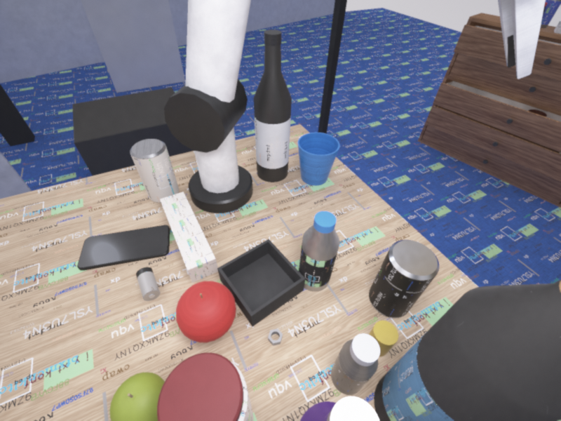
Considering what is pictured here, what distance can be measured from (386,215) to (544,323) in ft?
1.485

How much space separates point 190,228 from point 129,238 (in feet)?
0.412

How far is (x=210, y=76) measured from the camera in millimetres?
424

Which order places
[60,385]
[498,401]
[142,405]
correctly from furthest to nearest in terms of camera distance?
[60,385]
[142,405]
[498,401]

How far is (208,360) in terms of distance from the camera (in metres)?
0.266

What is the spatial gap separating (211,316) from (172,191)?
0.328 metres

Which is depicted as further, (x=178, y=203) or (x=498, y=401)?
(x=178, y=203)

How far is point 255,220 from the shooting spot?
591 millimetres

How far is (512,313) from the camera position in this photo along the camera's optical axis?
18.1 centimetres

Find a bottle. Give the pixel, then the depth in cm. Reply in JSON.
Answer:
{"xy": [272, 114], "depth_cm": 55.6}

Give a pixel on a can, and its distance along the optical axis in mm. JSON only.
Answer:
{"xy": [155, 168], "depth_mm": 556}

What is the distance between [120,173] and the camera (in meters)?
0.687

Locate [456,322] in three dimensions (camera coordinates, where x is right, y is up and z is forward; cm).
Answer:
(12.9, -8.2, 21.1)

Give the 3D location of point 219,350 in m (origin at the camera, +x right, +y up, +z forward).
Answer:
(-0.088, -0.202, 0.414)

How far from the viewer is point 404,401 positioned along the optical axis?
289 mm

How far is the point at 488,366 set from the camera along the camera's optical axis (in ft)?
0.608

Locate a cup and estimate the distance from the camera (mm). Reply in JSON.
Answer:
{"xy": [317, 163], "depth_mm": 615}

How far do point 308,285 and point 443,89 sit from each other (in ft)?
5.924

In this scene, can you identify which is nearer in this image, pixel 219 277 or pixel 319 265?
pixel 319 265

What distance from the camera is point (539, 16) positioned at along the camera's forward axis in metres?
0.293
